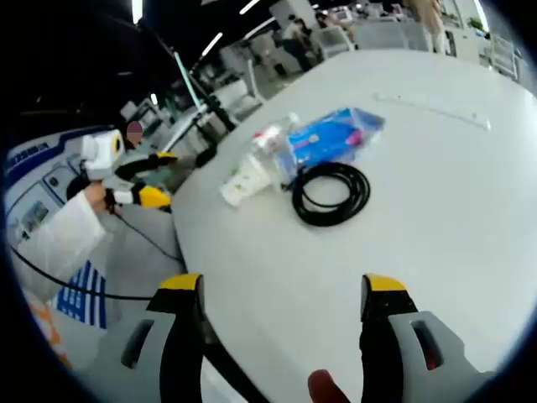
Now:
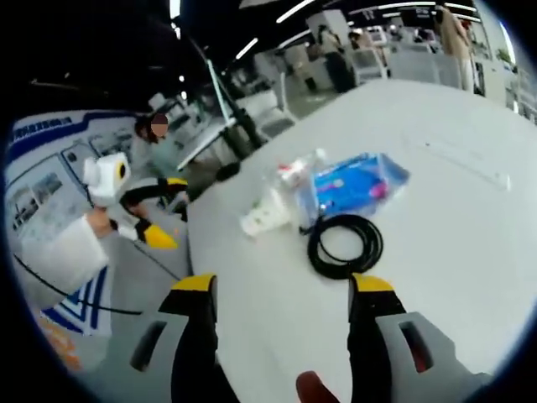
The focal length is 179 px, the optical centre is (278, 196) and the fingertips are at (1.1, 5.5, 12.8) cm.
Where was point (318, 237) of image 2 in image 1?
[302, 190]
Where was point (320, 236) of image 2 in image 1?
[304, 188]
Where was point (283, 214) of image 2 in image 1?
[263, 177]
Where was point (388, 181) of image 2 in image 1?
[364, 129]
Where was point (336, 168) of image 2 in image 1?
[310, 125]
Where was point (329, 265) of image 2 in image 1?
[316, 214]
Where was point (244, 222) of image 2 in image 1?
[225, 191]
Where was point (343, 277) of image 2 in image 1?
[333, 223]
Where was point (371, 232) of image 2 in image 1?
[355, 176]
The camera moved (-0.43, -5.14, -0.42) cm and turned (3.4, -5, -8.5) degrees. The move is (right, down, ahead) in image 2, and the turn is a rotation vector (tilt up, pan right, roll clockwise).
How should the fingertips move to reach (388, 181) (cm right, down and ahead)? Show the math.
Same point in image 1: (364, 129)
Lens distortion: too large to triangulate
Estimated depth ≈ 27.8 cm
Right of the camera ≈ 20.0 cm
Down from the camera ≈ -2.6 cm
Offset = (right, down, depth) - fingertips = (20.0, -2.6, 27.8) - (1.1, 5.5, 12.8) = (18.9, -8.1, 15.0) cm
Between the fingers? no
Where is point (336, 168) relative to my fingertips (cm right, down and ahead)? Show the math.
Same point in image 1: (310, 125)
Lens distortion: too large to triangulate
Estimated depth ≈ 32.5 cm
Right of the camera ≈ 11.1 cm
Down from the camera ≈ -5.3 cm
Offset = (right, down, depth) - fingertips = (11.1, -5.3, 32.5) - (1.1, 5.5, 12.8) = (10.0, -10.8, 19.7) cm
Between the fingers? no
